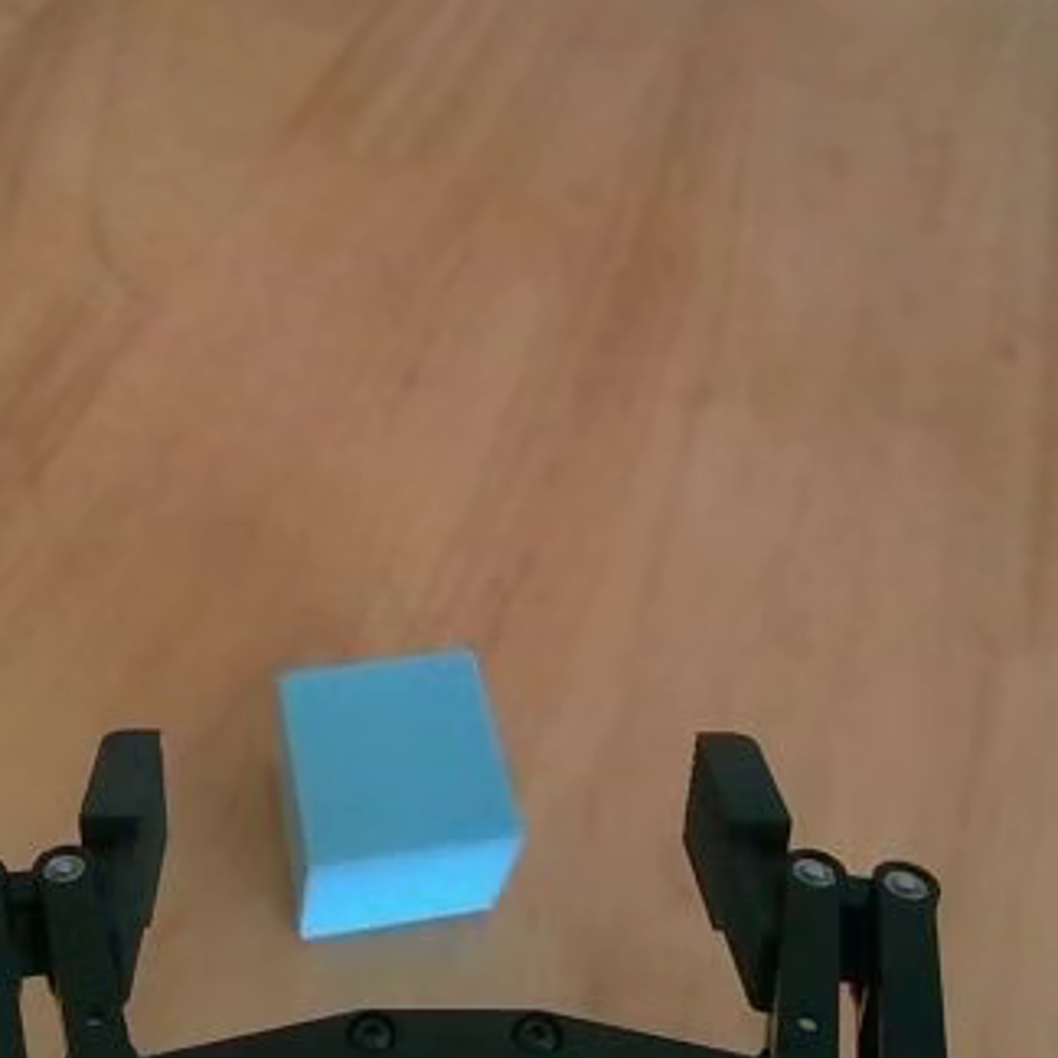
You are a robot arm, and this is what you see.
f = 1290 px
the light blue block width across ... 3.2 centimetres.
